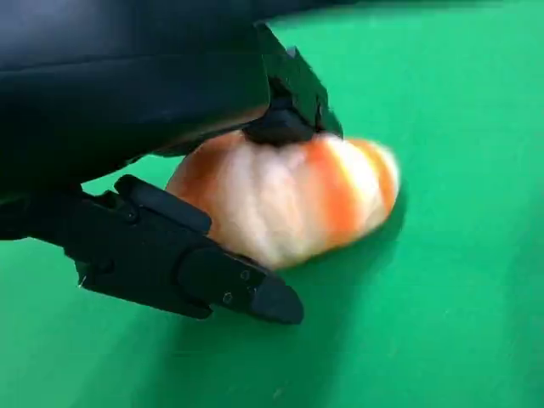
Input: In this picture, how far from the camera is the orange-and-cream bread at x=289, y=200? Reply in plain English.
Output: The estimated depth of the orange-and-cream bread at x=289, y=200 from the camera is 0.12m.
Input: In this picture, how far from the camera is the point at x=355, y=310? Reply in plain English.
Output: The estimated depth of the point at x=355, y=310 from the camera is 0.13m.
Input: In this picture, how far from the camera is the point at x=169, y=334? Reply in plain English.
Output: The estimated depth of the point at x=169, y=334 from the camera is 0.14m.
